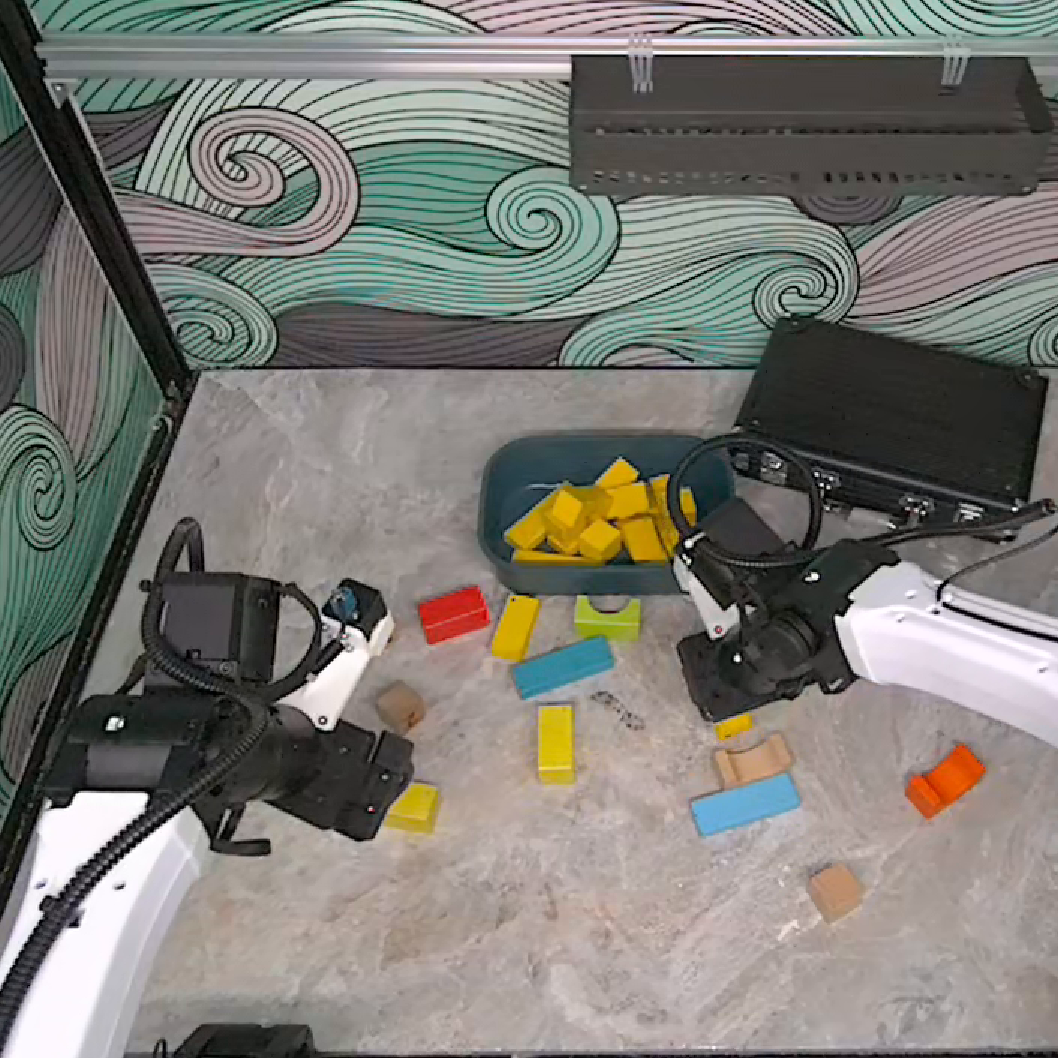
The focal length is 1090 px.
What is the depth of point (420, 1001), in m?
0.820
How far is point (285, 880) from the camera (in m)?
0.874
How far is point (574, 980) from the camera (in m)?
0.824
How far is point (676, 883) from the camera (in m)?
0.871
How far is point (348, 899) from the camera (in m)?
0.864
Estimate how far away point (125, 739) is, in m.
0.520
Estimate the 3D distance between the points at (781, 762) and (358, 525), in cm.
48.6
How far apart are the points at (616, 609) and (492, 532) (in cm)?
15.2
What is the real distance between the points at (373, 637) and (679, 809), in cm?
32.9
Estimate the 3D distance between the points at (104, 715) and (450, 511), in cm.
59.2
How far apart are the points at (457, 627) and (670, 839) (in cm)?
27.4
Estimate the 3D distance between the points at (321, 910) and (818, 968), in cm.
39.0
